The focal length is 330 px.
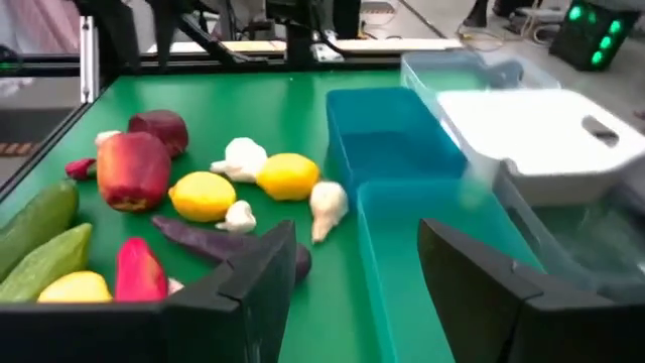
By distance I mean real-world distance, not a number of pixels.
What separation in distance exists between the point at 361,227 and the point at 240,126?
29.3cm

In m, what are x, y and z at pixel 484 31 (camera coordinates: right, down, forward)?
(1.829, -1.696, 3.658)

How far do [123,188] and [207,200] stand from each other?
8.1 centimetres

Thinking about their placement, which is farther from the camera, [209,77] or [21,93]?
[21,93]

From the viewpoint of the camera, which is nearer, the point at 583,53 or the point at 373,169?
the point at 373,169

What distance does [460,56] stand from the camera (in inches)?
24.47

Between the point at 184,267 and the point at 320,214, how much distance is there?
14.1 cm

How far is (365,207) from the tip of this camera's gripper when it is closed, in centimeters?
21.5

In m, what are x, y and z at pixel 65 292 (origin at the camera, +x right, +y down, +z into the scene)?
(-0.192, 0.083, 0.242)

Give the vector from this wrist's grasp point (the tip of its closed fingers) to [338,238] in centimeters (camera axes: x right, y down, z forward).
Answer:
(0.6, 4.0, 23.2)

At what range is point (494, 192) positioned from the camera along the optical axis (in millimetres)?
315

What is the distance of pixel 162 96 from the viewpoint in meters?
0.582

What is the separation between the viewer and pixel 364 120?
0.484 m

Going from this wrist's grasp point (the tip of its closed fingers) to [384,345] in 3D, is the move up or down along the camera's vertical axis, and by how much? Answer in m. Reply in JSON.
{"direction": "down", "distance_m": 0.100}

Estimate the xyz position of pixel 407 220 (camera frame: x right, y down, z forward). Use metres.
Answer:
(0.089, 0.040, 0.340)

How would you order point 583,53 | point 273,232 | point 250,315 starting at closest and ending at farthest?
point 250,315
point 273,232
point 583,53

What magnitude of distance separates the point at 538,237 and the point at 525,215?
0.072 ft

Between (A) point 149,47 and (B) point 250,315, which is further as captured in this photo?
(A) point 149,47

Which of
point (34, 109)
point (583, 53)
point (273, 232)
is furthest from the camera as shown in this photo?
point (583, 53)

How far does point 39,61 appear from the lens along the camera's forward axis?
65.3cm

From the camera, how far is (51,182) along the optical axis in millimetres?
402

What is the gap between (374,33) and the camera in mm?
3340

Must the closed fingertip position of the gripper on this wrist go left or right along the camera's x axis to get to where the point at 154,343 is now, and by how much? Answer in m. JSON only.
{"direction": "left", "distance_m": 0.029}

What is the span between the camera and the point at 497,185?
1.025ft

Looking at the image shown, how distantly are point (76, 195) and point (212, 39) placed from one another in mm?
414

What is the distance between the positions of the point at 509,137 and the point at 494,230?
5.20 inches

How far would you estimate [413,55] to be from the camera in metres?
0.536
